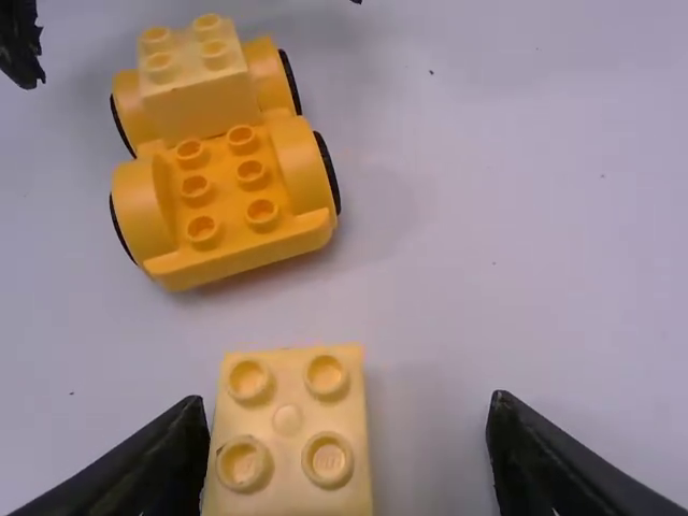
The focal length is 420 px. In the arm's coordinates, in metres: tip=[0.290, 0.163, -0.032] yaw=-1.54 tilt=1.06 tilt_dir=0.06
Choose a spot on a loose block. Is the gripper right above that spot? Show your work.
Loose block: pixel (287, 419)
Spot straight below the gripper: (348, 417)
Offset right in the picture ≈ -0.011 m
Offset up in the picture ≈ -0.004 m
Picture right, in the arm's axes = (cos(yaw), sin(yaw)) = (cos(-1.54), sin(-1.54)) = (0.031, -1.000)
Picture up, in the arm's axes = (-sin(yaw), cos(yaw)) = (1.000, 0.031)
Move = offset right × picture right + offset up × picture up = -0.011 × (0.031, -1.000) + (-0.004) × (1.000, 0.031) = (-0.004, 0.011) m
Target = tip + move = (0.290, 0.163) + (-0.004, 0.011) = (0.286, 0.174) m
Length of the move = √((-0.004)² + 0.011²) = 0.012 m
Lined up (within 0.02 m)? 0.012 < 0.02, so yes
